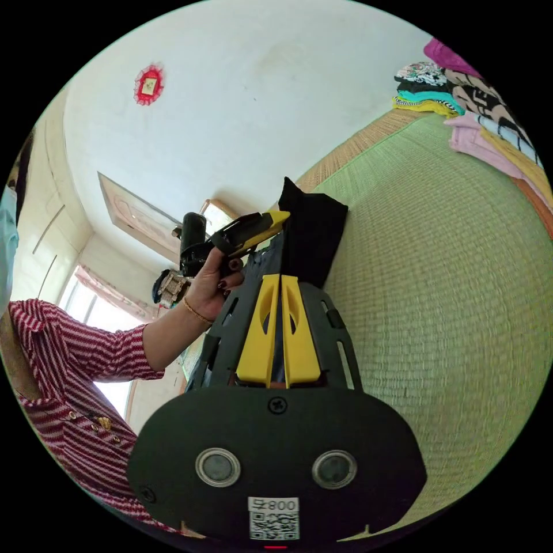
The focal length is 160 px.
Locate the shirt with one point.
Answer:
(310,236)

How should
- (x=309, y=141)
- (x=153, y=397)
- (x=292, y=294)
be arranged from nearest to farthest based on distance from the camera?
(x=292, y=294), (x=309, y=141), (x=153, y=397)

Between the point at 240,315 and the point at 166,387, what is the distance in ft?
11.399

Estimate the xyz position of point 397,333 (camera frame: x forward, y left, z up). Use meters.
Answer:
(0.142, -0.129, -0.055)

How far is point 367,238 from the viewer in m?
0.244

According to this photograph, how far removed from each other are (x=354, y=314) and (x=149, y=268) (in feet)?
12.459

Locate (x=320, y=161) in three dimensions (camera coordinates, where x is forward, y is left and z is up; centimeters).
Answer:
(67.9, -21.6, 62.5)

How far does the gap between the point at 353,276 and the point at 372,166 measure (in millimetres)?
336

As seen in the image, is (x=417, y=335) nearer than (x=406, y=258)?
Yes

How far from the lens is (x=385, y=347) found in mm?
145

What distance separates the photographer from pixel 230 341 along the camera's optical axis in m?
0.071

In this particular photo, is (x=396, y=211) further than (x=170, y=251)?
No

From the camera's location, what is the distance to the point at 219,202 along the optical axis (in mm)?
1048

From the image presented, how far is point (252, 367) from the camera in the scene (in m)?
0.062

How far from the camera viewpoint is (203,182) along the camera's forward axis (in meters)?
0.937

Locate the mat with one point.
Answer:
[438, 299]

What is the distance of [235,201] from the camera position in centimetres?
104.4

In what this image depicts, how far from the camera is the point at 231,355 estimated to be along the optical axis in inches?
2.58

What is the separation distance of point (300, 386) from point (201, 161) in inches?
47.40
